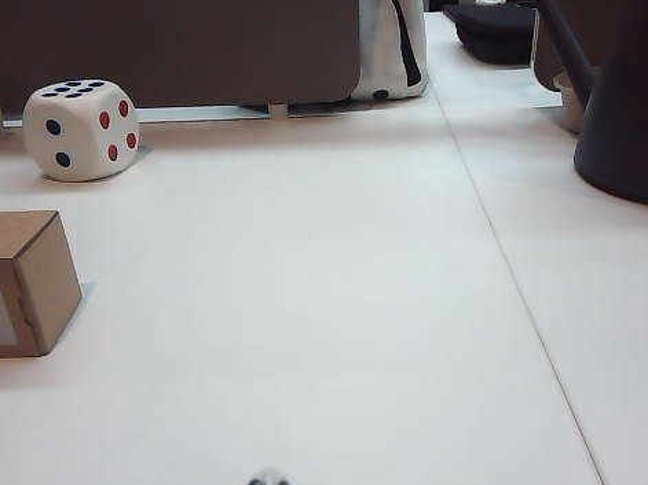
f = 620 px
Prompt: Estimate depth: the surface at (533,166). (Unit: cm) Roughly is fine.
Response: 60 centimeters

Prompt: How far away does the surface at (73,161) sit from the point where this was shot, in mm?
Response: 606 millimeters

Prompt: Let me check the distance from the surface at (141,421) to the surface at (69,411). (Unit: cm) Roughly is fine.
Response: 4 centimeters

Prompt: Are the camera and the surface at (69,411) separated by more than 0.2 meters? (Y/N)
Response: Y

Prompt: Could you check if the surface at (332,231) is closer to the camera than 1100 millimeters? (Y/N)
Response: Y

